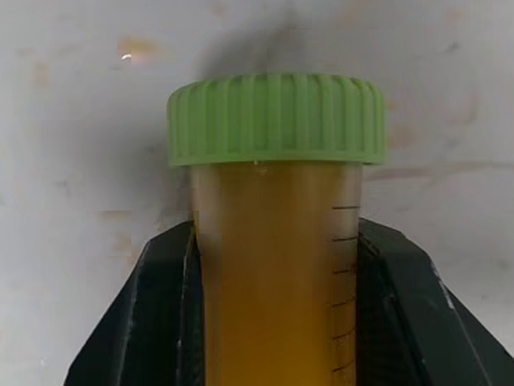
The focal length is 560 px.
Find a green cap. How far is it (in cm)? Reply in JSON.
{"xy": [276, 116], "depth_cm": 7.9}
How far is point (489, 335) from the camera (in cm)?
6.7
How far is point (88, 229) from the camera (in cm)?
10.9
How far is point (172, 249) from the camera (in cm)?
8.4
